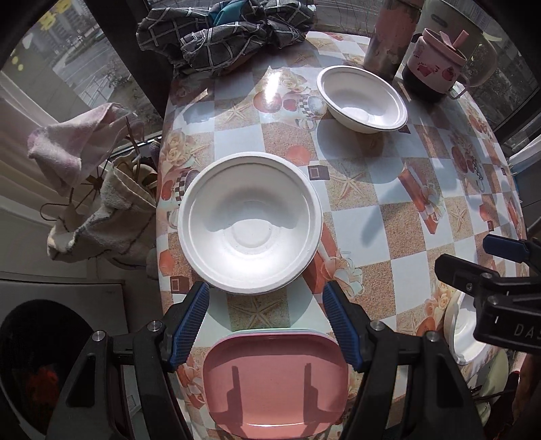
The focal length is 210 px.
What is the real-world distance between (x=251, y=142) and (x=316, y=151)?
0.270 feet

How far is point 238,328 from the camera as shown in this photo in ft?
0.66

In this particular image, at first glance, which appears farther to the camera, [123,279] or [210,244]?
[123,279]

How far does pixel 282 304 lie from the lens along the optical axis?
205 millimetres

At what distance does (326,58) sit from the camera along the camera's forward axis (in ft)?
0.90

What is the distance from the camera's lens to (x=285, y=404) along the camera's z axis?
16.6 cm

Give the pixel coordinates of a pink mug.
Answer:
(436, 64)

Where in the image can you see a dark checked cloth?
(223,30)

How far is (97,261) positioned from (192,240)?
3.188 feet

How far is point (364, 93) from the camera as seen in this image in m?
0.24

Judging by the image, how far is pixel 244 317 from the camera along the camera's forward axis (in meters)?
0.20

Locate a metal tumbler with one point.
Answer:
(389, 44)

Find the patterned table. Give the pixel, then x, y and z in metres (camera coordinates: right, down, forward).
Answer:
(389, 217), at (0.146, -0.016, 0.215)

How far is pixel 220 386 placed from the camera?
168 mm

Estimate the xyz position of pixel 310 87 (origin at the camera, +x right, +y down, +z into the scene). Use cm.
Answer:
(7.0, -22.2, 26.1)

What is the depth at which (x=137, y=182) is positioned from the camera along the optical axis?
35.4 cm

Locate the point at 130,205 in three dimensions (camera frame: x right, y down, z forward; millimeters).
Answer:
(-225, -42, 292)

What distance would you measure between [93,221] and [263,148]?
11.31 inches

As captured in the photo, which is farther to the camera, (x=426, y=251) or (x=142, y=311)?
(x=142, y=311)

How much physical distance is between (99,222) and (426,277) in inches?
18.97

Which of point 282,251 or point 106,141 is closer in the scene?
point 282,251

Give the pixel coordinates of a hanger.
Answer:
[97, 183]
